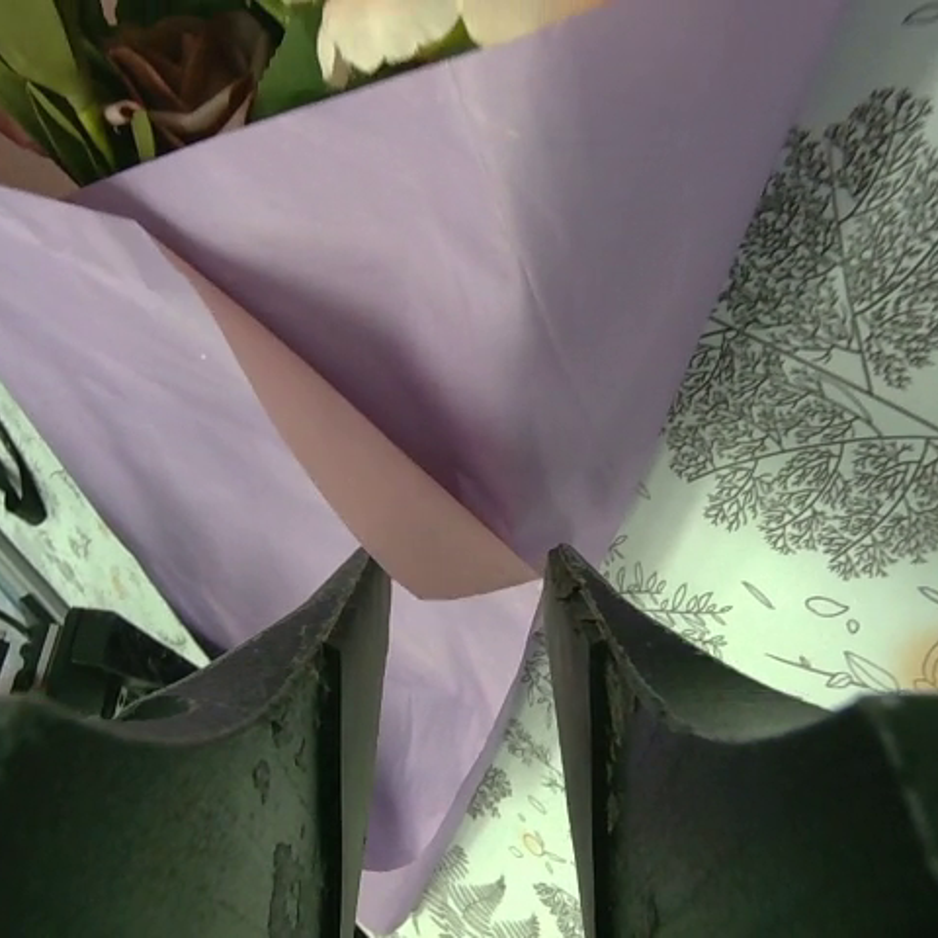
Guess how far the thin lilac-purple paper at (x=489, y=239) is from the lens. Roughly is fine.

123 millimeters

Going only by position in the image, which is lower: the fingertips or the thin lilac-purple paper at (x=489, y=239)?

the fingertips

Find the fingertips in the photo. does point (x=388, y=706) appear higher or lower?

lower

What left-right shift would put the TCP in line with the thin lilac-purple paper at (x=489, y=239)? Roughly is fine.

5 millimeters right

